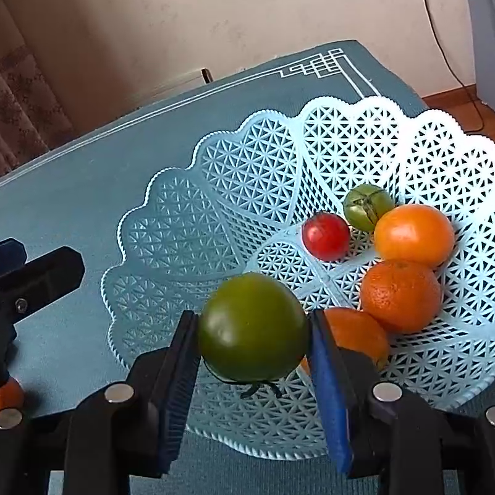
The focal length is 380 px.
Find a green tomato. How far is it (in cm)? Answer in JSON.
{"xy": [254, 327], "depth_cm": 10.1}
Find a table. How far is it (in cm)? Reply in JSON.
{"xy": [71, 331], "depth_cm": 25.2}
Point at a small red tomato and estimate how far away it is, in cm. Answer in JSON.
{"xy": [326, 236], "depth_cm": 20.2}
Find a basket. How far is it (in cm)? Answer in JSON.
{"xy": [195, 224], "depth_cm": 23.7}
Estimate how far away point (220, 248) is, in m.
0.24
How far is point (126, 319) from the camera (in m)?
0.17
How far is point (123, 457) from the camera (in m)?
0.06
